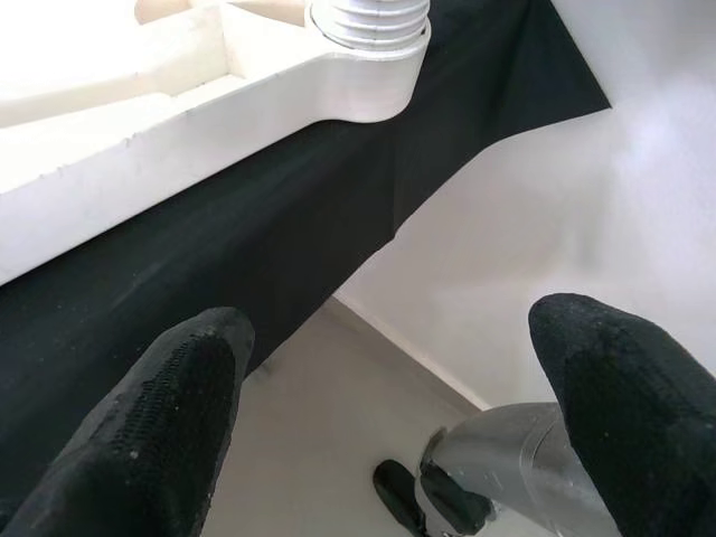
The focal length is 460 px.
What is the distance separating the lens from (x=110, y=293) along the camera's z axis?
0.536ft

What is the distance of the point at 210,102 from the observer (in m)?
0.166

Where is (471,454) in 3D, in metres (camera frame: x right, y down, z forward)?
(0.100, 0.170, 0.415)

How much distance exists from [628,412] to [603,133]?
1.253 feet

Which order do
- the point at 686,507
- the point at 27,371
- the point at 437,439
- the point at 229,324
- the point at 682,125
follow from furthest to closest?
1. the point at 437,439
2. the point at 682,125
3. the point at 27,371
4. the point at 229,324
5. the point at 686,507

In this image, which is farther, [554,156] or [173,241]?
[554,156]

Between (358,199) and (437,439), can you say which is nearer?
(358,199)

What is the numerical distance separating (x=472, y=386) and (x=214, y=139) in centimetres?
79.9

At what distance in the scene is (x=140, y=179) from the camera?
0.166 m

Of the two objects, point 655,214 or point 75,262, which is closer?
point 75,262

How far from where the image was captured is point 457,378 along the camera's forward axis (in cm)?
88.3

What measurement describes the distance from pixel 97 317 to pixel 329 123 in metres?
0.136

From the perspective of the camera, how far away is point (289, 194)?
8.28 inches

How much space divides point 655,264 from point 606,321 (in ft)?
1.465

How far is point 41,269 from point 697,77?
413mm

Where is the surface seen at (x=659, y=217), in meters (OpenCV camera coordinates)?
(0.270, -0.046, 0.412)

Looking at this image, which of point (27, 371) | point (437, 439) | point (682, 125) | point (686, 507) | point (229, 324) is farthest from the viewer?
point (437, 439)

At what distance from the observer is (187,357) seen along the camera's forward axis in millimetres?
76

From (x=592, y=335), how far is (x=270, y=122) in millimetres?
162

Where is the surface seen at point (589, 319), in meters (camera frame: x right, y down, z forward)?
(0.042, 0.009, 0.084)

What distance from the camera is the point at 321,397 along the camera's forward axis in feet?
2.826

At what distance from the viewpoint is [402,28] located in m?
0.191

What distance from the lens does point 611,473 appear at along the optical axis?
7.4cm
